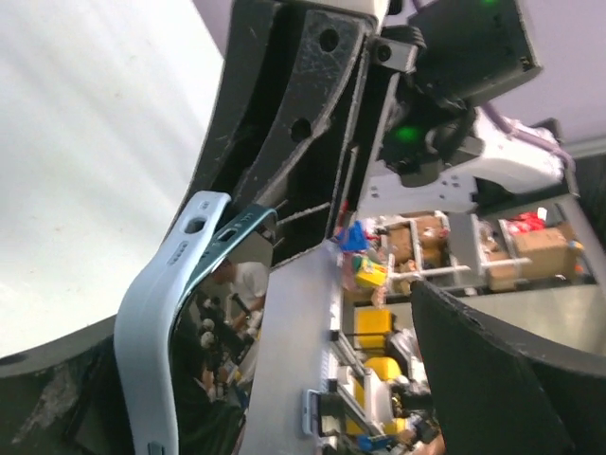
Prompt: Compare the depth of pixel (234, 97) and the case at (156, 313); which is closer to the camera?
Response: The case at (156, 313)

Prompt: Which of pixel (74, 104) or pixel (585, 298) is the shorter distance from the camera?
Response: Pixel (74, 104)

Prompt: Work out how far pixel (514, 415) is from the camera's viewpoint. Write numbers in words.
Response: Sixty-one millimetres

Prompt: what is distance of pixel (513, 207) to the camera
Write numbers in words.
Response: Four hundred twenty-five millimetres

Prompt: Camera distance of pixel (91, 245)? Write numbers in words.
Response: Three hundred eighteen millimetres

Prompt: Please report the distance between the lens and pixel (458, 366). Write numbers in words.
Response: Seventy-nine millimetres

